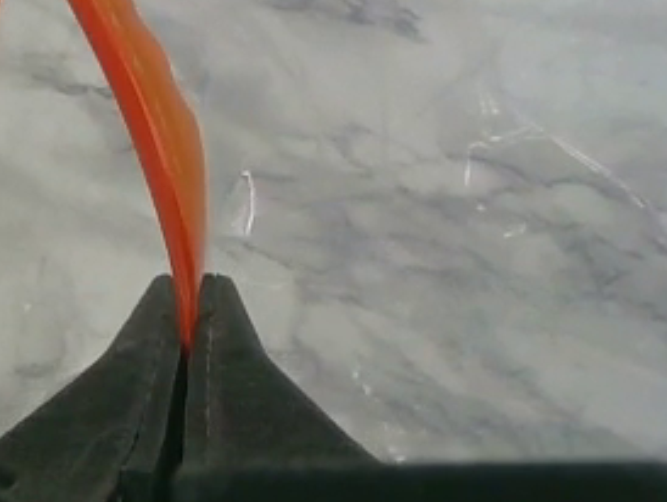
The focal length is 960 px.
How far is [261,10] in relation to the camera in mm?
354

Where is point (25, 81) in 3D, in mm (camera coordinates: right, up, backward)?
(-113, 62, -338)

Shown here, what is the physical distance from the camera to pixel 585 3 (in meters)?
0.364

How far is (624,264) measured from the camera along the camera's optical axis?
13.29 inches

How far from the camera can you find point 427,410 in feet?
1.046

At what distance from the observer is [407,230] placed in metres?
0.335

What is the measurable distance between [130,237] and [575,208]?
15.5 cm

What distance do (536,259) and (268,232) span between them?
9.2cm

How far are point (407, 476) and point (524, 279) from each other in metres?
0.305

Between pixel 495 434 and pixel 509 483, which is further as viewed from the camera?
pixel 495 434

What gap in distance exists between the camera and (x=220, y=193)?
33.2 cm

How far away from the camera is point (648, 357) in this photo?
330mm

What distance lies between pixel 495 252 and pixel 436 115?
53 millimetres

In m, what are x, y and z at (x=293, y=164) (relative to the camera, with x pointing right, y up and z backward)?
(-0.015, 0.031, -0.338)

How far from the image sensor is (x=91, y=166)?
0.331 metres

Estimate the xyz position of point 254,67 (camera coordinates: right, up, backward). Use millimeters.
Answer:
(-29, 68, -347)

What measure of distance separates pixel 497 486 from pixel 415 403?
0.288m

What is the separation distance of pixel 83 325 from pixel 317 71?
4.86 inches

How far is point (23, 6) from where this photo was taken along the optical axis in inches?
13.62
